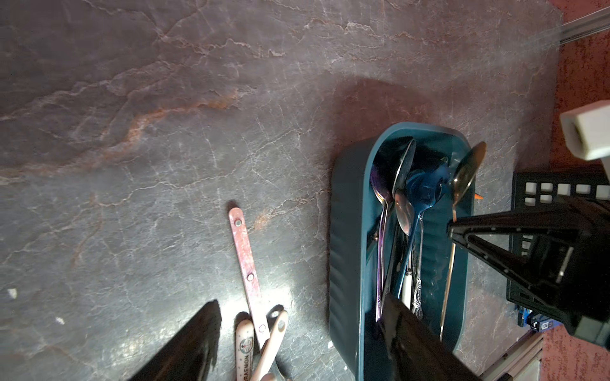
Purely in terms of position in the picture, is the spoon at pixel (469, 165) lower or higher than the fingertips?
higher
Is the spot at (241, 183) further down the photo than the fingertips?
no
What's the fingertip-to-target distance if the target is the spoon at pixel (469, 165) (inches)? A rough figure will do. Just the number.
8
